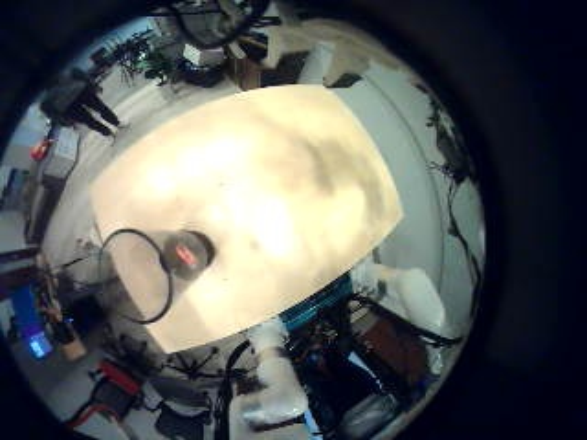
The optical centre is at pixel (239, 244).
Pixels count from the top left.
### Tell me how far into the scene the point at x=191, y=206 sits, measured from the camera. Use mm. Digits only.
370

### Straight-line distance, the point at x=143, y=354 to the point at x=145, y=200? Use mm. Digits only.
1954

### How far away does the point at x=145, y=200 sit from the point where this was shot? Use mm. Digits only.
366

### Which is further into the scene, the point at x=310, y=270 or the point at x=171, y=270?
point at x=310, y=270

